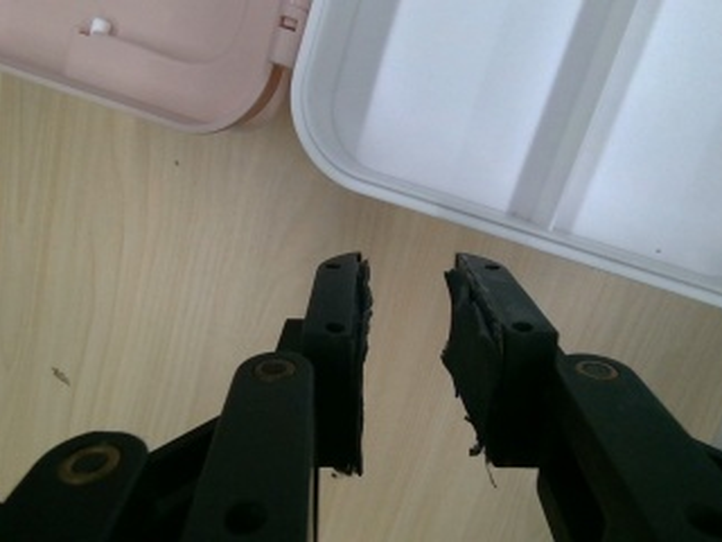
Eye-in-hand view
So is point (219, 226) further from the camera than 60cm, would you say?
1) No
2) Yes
1)
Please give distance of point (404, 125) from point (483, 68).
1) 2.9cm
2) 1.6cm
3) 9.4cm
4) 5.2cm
1)
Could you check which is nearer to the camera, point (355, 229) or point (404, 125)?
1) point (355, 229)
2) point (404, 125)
2)
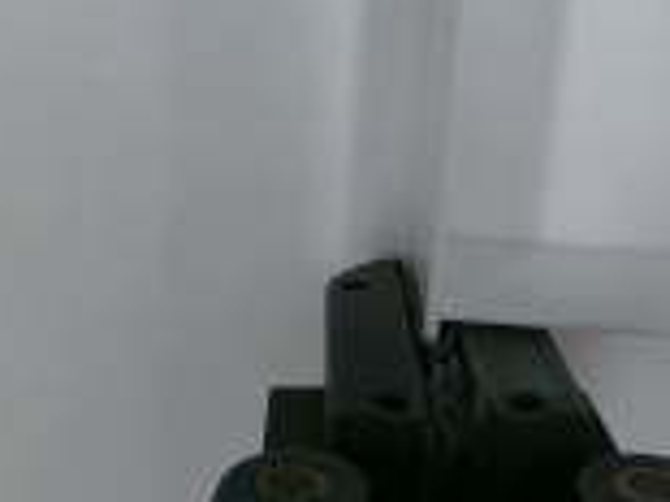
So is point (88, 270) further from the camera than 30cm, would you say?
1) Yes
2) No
2)
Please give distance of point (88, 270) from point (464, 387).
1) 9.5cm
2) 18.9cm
1)
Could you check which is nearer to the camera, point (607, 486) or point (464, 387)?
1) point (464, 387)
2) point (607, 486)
2)
